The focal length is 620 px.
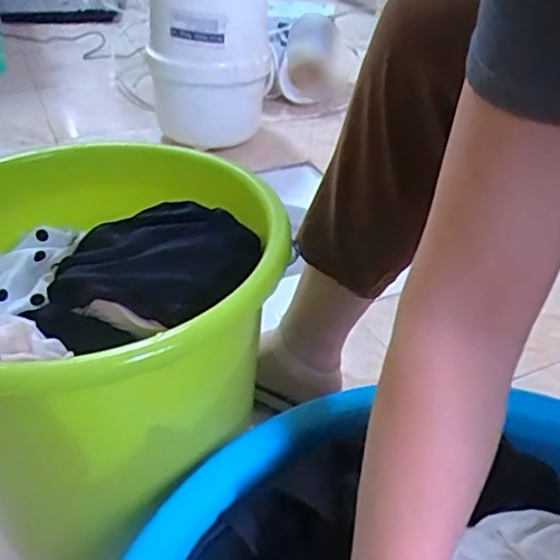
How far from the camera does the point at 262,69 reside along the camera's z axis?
123.1cm

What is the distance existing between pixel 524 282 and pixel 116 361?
0.752 feet

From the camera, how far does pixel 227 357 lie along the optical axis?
0.443 meters

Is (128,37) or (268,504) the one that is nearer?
(268,504)

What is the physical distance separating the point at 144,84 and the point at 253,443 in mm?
1307

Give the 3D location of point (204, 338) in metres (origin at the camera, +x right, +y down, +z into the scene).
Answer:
(-0.048, 0.037, 0.394)

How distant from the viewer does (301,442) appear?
0.485 m

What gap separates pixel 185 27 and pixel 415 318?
91.1 cm

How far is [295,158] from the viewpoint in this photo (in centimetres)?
125.2

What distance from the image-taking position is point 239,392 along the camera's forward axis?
1.630 ft

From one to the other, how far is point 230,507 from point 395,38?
0.357 metres

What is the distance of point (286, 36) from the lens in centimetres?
140.1

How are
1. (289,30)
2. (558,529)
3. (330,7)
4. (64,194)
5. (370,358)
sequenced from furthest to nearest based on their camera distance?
1. (330,7)
2. (289,30)
3. (370,358)
4. (64,194)
5. (558,529)

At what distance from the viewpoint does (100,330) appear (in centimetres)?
49.8

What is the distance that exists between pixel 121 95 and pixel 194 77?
0.521 m

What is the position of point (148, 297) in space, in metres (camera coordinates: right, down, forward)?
(-0.099, 0.013, 0.473)

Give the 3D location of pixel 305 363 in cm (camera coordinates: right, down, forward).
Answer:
(2.7, 8.8, 66.4)

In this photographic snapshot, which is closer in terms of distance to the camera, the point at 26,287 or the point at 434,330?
the point at 434,330

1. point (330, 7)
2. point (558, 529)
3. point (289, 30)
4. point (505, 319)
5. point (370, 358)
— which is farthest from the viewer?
point (330, 7)

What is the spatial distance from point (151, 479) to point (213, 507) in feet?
0.204

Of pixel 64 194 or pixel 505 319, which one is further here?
pixel 64 194

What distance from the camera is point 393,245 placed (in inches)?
22.16

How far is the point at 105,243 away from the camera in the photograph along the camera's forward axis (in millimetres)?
489
